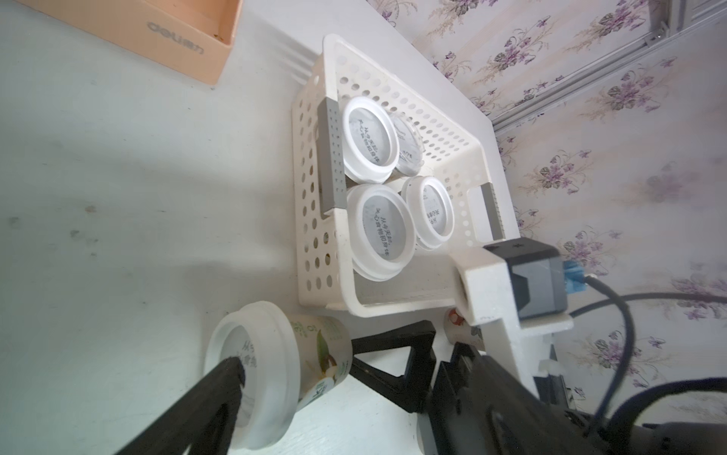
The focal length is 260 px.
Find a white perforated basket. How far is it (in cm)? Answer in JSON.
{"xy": [347, 74], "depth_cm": 24.6}
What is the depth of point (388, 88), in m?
0.271
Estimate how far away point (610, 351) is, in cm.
61.3
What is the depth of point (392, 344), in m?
0.195
